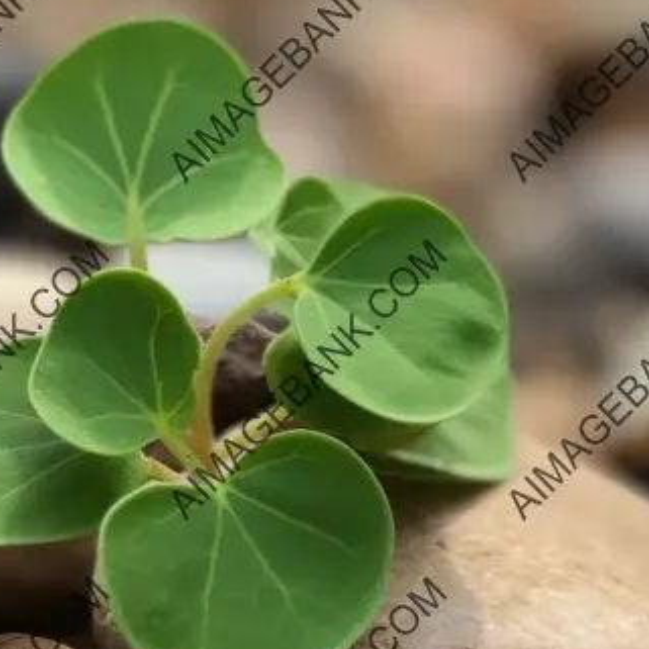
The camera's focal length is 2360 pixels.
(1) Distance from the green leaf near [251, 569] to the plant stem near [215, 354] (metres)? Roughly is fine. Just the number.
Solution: 0.02
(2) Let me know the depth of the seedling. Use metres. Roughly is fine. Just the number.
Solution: 0.19
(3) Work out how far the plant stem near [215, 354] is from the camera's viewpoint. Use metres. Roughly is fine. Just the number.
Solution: 0.19
